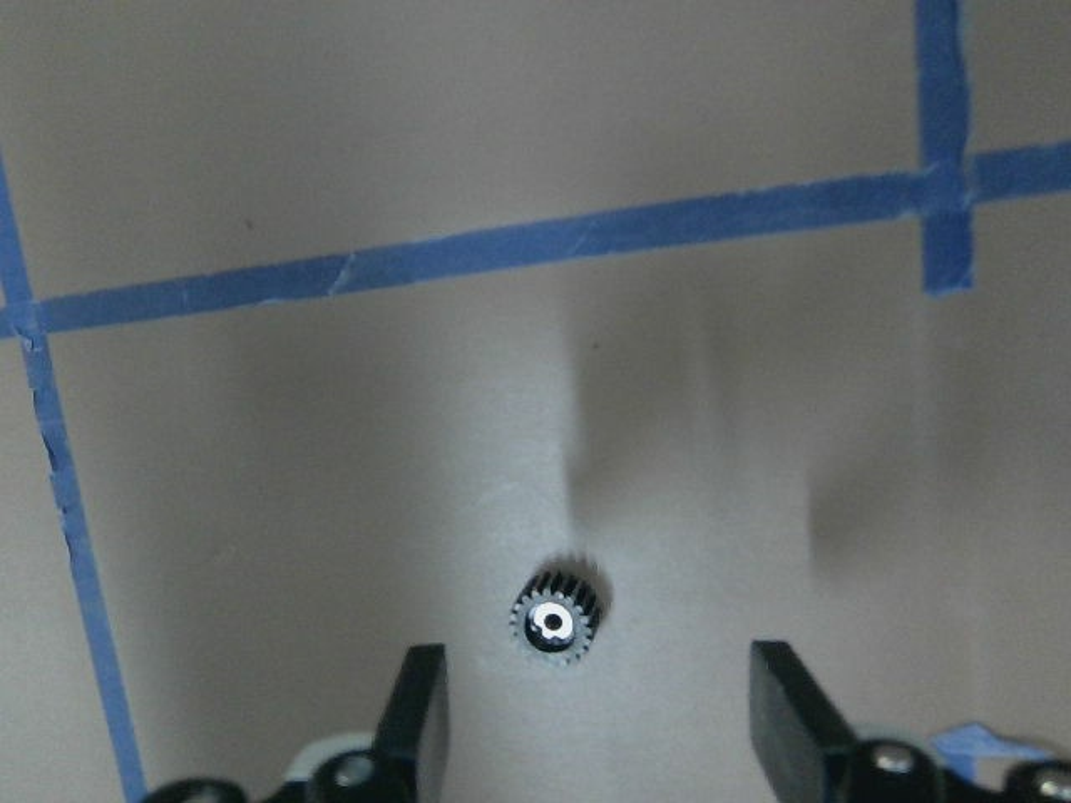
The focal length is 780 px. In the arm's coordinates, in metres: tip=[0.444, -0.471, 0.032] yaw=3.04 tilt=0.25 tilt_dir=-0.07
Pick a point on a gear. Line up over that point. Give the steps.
Gear: at (556, 609)
Spot straight below the gripper: (623, 611)
Error right in the image ≈ -0.016 m
Error up in the image ≈ 0.000 m
Image right, in the arm's axes = (cos(yaw), sin(yaw)) = (cos(3.04), sin(3.04)) = (-0.995, 0.101)
Image up, in the arm's axes = (-sin(yaw), cos(yaw)) = (-0.101, -0.995)
Move = error right × image right + error up × image up = -0.016 × (-0.995, 0.101) + 0.000 × (-0.101, -0.995) = (0.016, -0.002) m
Target = tip + move = (0.444, -0.471) + (0.016, -0.002) = (0.460, -0.473) m
Length of the move = √(0.016² + (-0.002)²) = 0.016 m
Lined up already (within 0.02 m)? 0.016 < 0.02, so yes
